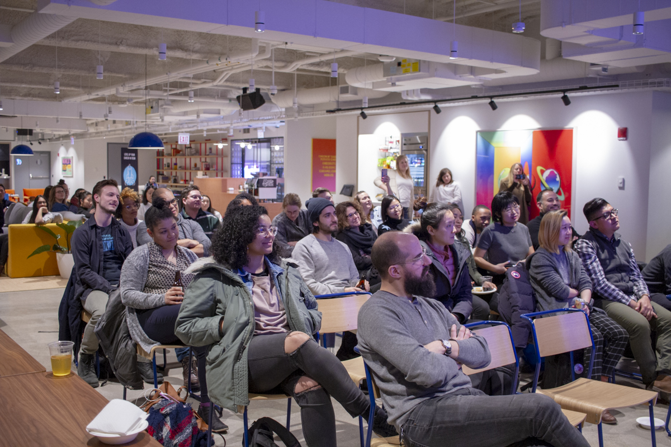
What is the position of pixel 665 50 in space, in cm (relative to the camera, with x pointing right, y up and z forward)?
(381, 200, 659)

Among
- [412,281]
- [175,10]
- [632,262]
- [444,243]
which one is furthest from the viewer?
[175,10]

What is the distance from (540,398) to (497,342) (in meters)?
0.66

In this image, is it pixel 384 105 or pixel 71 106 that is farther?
pixel 71 106

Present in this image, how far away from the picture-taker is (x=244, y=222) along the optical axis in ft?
9.41

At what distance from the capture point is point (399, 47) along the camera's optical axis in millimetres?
7027

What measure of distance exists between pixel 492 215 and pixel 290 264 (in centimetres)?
267

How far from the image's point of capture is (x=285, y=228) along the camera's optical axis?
227 inches

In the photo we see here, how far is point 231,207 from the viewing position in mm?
3998

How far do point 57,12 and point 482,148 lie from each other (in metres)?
7.44

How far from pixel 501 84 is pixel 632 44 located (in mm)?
3890

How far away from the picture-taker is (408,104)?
11.3 metres

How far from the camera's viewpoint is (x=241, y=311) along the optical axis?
8.82 ft

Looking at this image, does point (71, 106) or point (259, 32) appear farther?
point (71, 106)

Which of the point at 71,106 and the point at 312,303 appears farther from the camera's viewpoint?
the point at 71,106

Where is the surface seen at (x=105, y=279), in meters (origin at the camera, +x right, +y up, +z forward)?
(-1.74, -0.42, 4.31)

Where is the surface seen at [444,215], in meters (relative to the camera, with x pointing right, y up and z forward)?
(0.70, 0.05, 3.69)

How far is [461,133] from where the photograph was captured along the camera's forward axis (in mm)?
10906

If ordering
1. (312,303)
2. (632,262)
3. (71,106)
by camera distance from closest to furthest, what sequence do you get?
(312,303) → (632,262) → (71,106)

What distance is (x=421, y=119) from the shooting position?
1172 centimetres

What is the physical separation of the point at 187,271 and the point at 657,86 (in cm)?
777

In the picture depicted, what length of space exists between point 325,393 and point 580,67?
7649mm

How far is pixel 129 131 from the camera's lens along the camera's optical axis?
2189 centimetres
